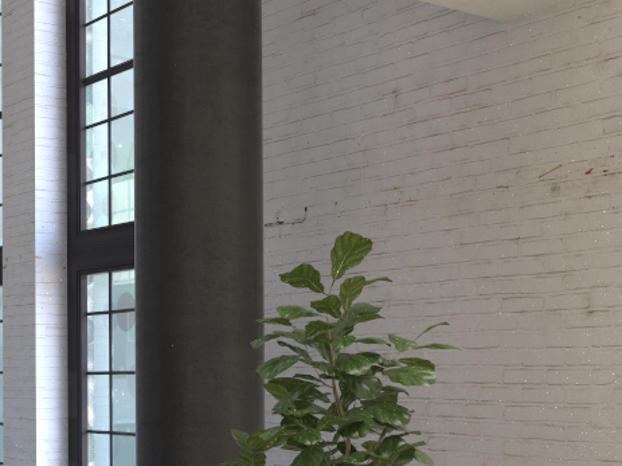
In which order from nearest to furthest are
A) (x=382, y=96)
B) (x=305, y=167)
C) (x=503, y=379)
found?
(x=503, y=379)
(x=382, y=96)
(x=305, y=167)

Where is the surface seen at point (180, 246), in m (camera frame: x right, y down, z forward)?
(-0.51, 0.05, 4.63)

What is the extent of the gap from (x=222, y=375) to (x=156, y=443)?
1.23 feet

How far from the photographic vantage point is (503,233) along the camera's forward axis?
17.0 feet

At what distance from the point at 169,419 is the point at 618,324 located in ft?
5.87

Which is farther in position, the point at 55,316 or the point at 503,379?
the point at 55,316

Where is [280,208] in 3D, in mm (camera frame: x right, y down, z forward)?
(-166, -126, 6384)

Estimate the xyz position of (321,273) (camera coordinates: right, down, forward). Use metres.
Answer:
(0.05, 0.21, 6.08)

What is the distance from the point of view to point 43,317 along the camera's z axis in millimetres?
8566

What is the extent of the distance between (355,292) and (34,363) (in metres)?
6.42

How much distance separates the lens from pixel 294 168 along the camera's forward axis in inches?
248

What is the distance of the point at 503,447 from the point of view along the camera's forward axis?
200 inches

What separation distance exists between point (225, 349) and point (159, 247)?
0.48m

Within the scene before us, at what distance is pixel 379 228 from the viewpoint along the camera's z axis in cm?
577

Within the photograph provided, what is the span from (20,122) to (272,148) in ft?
10.2

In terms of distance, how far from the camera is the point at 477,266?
5.27 meters

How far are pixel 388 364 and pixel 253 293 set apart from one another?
217 centimetres

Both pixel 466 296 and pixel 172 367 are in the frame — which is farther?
pixel 466 296

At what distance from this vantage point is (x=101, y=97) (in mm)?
8583

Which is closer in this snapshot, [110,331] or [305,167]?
[305,167]

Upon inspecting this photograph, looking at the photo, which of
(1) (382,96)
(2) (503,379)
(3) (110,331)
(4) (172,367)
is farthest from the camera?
(3) (110,331)

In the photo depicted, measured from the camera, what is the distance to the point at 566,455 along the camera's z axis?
4.82 metres

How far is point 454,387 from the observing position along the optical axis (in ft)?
17.5
